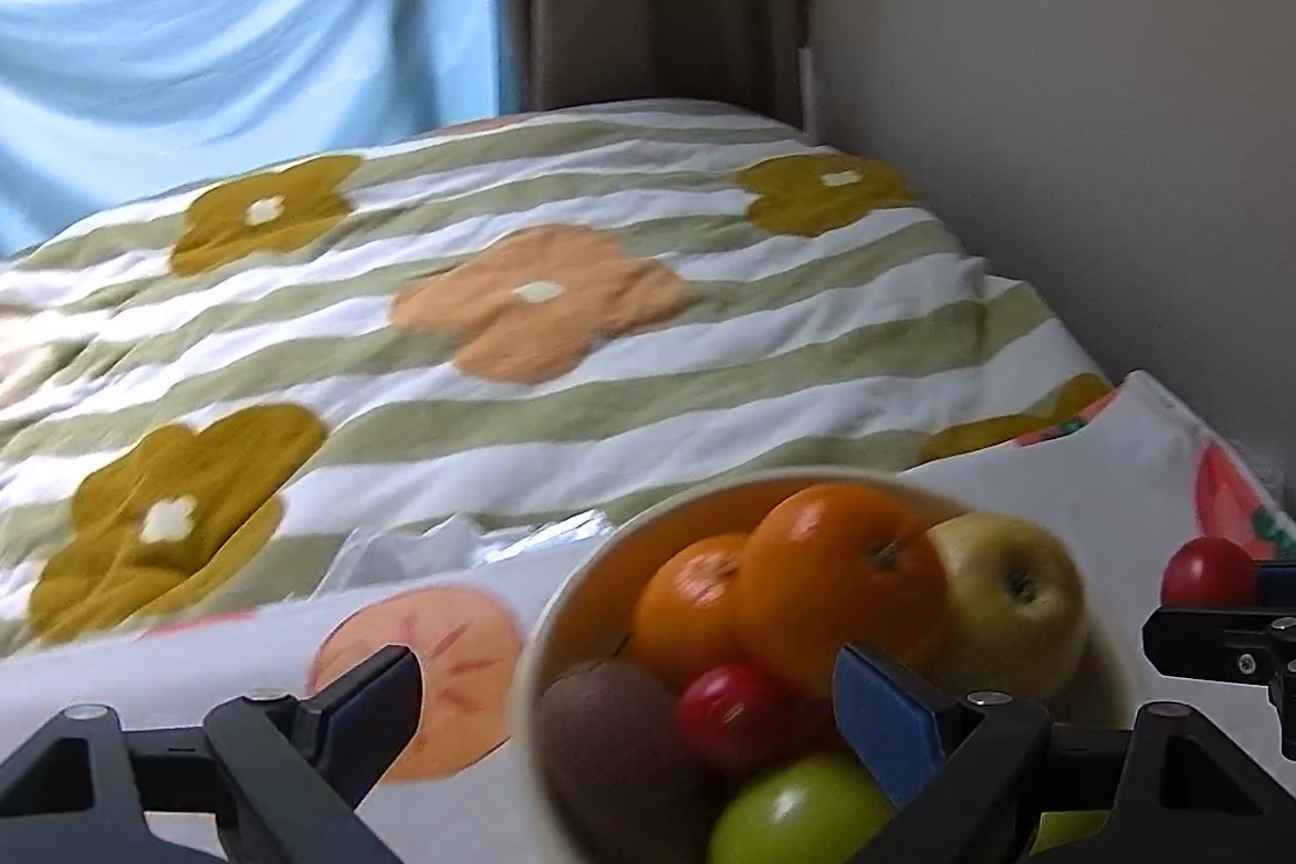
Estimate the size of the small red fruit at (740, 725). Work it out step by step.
Actual span: about 2.8 cm
Edge pixels: (705, 761), (782, 683)
Span in the image = sqrt((782 - 705)^2 + (761 - 683)^2) = 110 px
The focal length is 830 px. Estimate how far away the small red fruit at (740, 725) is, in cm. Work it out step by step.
Depth = focal length * actual span / span in the image = 830 * 2.8 / 110 = 21.1 cm
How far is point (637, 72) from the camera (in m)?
1.308
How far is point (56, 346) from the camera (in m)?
0.807
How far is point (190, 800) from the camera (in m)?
0.088
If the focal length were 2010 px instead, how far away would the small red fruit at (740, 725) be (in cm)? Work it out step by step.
Depth = focal length * actual span / span in the image = 2010 * 2.8 / 110 = 51.2 cm
